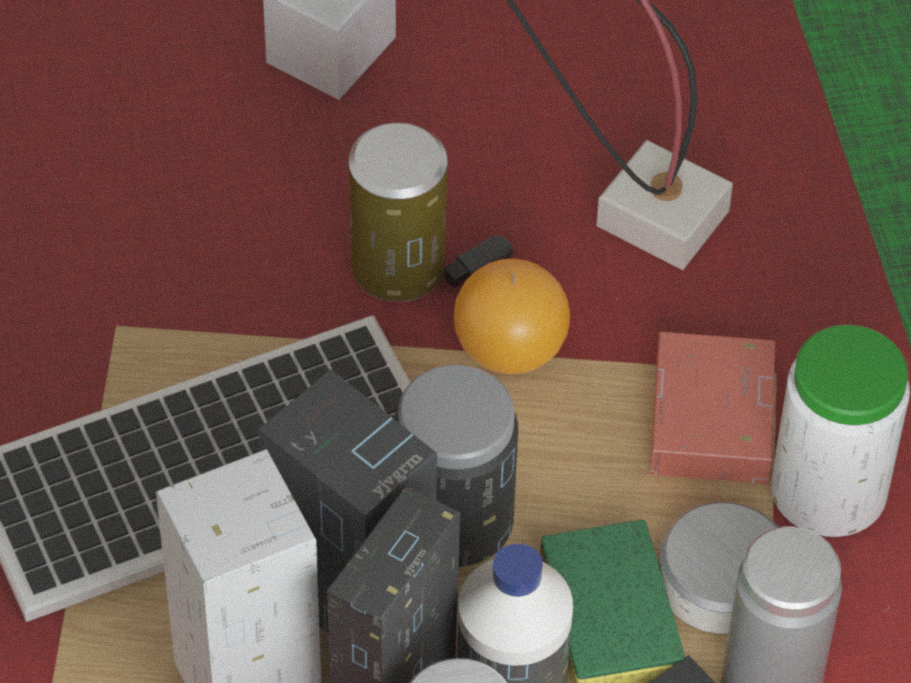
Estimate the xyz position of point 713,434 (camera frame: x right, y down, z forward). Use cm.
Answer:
(17.1, 6.2, 213.5)

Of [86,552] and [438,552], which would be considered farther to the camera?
[86,552]

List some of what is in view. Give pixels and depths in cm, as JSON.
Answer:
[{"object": "can", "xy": [707, 561], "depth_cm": 206.7}, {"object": "jar", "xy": [783, 609], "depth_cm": 191.2}]

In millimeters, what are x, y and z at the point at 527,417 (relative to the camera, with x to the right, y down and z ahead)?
(49, 51, 2176)

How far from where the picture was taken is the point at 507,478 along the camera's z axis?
2045 millimetres

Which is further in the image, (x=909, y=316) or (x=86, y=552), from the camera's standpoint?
(x=909, y=316)

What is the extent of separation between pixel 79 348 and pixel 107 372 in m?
0.029

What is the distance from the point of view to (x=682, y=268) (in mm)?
2250

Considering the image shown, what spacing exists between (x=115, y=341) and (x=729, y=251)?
436 millimetres

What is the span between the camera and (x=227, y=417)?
2.152 metres

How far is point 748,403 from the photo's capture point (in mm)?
2150

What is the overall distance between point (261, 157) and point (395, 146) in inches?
7.13

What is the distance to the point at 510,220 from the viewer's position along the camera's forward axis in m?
2.279

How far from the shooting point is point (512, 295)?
7.047 ft

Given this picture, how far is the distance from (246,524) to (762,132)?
2.035ft

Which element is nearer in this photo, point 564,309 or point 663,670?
point 663,670

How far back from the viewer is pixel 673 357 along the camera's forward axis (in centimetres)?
217.2

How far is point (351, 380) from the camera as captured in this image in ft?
7.124
